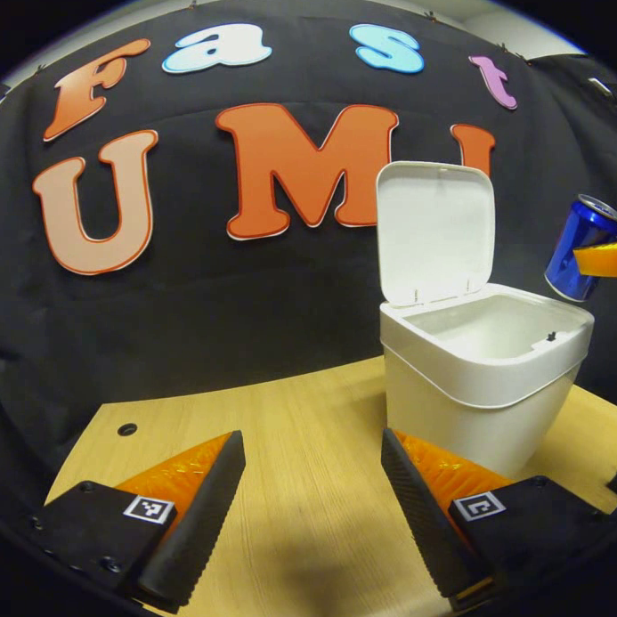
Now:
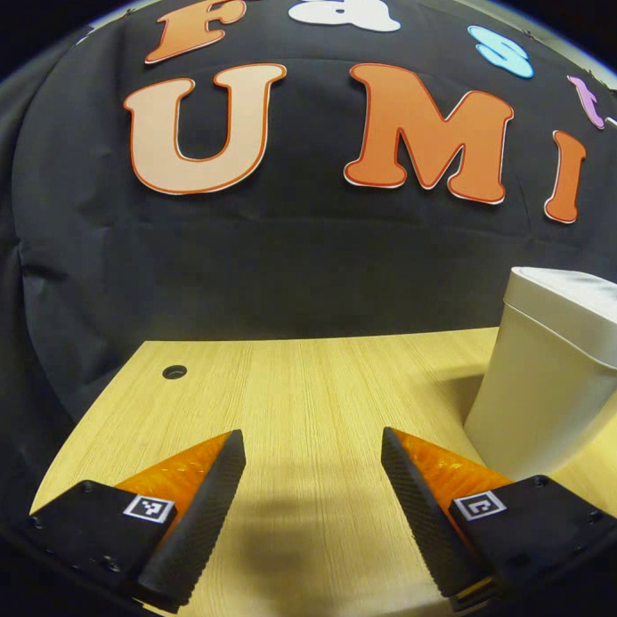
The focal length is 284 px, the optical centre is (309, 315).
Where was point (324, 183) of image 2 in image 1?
[213, 244]
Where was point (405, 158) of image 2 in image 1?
[285, 201]
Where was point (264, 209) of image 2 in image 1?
[165, 277]
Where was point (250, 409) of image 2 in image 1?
hidden
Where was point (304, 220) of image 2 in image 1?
[202, 281]
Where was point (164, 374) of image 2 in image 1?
[119, 432]
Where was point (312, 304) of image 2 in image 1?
[232, 355]
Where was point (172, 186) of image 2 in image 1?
[86, 267]
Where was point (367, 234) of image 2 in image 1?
[263, 283]
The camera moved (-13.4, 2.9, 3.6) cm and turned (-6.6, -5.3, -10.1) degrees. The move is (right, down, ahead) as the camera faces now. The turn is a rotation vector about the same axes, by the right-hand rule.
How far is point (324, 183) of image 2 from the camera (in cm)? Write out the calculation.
Match in image 1: (213, 244)
Lens distortion: too large to triangulate
Depth ≈ 46.4 cm
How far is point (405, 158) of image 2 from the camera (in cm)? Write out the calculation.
Match in image 1: (285, 201)
Lens distortion: too large to triangulate
Depth ≈ 43.7 cm
